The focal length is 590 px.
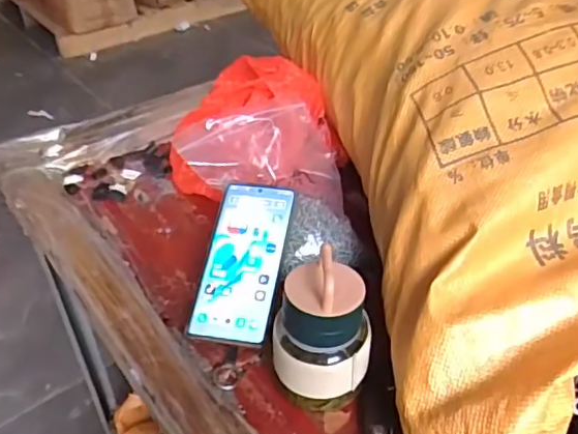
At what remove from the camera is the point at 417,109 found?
1.661ft

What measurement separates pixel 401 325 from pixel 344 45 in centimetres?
34.6

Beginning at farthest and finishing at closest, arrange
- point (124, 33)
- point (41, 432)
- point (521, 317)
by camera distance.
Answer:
1. point (124, 33)
2. point (41, 432)
3. point (521, 317)

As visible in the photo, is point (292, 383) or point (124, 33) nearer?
point (292, 383)

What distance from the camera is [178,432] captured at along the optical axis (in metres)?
0.454

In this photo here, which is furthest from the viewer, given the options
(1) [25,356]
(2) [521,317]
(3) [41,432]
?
(1) [25,356]

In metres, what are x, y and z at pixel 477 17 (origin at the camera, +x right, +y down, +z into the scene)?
(0.177, -0.188, 0.540)

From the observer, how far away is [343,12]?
67.1 cm

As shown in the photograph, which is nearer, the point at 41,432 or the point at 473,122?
the point at 473,122

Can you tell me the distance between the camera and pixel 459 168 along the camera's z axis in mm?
452

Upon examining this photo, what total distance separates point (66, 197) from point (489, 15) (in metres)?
0.505

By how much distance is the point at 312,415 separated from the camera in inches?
18.71

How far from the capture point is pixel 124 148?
776mm

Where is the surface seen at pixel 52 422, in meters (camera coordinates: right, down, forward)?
(-0.489, 0.425, 1.256)

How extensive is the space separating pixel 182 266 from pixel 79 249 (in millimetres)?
106

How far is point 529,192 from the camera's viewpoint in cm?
42.6

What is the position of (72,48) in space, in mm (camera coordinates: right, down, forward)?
(-922, -723, 2596)

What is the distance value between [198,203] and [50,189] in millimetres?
175

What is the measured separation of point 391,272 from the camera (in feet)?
1.546

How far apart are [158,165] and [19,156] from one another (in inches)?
6.59

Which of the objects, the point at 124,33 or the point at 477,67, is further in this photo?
the point at 124,33

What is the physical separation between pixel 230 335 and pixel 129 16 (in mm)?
2497

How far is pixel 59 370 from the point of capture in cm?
134.4
